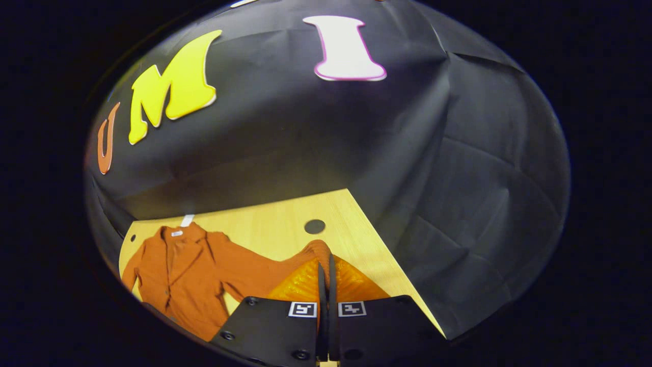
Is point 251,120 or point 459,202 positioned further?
point 459,202

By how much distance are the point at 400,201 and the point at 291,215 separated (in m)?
0.422

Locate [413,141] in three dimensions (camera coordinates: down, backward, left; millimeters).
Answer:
(-168, -451, -279)

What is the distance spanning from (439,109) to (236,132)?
600 millimetres

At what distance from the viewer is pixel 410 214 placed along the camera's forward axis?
0.644 m

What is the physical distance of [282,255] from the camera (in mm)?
329

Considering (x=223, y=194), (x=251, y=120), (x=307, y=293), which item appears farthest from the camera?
(x=223, y=194)

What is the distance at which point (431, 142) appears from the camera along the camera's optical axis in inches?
18.09

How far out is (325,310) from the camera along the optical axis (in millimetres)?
66

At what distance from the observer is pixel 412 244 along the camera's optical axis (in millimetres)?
647

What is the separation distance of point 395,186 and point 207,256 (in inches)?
25.13

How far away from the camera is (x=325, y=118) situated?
0.355 metres

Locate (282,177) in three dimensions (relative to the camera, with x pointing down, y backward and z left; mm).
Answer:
(-33, -443, 124)

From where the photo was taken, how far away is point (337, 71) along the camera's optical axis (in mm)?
279

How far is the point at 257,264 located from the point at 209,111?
400 millimetres

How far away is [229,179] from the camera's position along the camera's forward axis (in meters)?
0.391

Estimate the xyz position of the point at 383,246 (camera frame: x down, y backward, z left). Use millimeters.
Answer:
(150, -331, -127)

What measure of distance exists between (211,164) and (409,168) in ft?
1.996

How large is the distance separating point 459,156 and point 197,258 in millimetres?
859

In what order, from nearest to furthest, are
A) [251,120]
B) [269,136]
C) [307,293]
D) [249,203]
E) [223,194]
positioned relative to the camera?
[307,293] → [251,120] → [269,136] → [223,194] → [249,203]

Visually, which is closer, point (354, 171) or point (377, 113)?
point (377, 113)

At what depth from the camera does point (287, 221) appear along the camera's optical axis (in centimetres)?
43.1

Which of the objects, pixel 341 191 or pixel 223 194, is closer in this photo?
pixel 223 194
